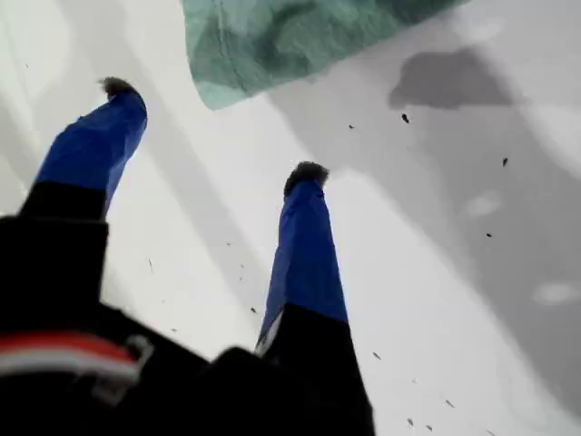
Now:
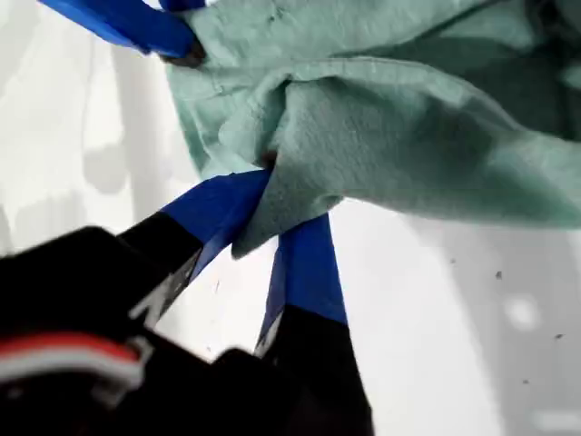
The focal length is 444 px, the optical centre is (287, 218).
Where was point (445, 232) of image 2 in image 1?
[323, 97]
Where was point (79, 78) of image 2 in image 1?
out of view
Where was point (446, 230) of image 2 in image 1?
[322, 93]
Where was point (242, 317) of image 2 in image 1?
[193, 294]
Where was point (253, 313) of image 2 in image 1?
[200, 286]
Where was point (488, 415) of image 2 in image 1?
[470, 297]
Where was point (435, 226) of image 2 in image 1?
[309, 95]
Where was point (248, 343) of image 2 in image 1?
[212, 319]
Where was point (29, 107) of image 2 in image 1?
out of view
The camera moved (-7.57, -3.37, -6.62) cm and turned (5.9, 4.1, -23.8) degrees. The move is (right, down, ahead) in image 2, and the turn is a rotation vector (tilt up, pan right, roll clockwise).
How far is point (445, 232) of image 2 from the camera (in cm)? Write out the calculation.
Match in image 1: (323, 97)
Lens distortion: small
Corrected for the turn = (323, 97) rotated by (-5.9, -4.1, 23.8) degrees = (327, 162)
Shift in x = 327 - 445 = -118 px
Pixels from centre = 327 - 287 = 40 px
Depth = (focal length · move right - pixels from centre · move ahead) / shift = (444 · (-7.57) - 40 · (-6.62)) / (-118) = (-3361.08 - (-264.8)) / (-118) = -3096.28 / (-118) = 26.2 cm
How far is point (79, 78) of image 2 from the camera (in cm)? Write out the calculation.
Match in image 1: out of view, so can't triangulate
Estimated depth ≈ 51.1 cm
